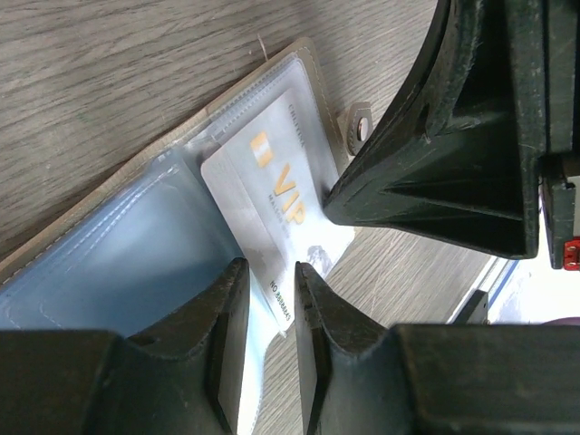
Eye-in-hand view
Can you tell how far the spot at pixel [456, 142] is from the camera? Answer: 113 millimetres
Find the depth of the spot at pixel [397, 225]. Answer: 159 millimetres
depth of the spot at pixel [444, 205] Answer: 133 millimetres
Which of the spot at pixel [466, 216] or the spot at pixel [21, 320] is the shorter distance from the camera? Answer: the spot at pixel [21, 320]
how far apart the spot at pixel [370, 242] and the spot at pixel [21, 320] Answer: 174 millimetres
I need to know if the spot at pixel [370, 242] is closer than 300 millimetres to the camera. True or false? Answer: true
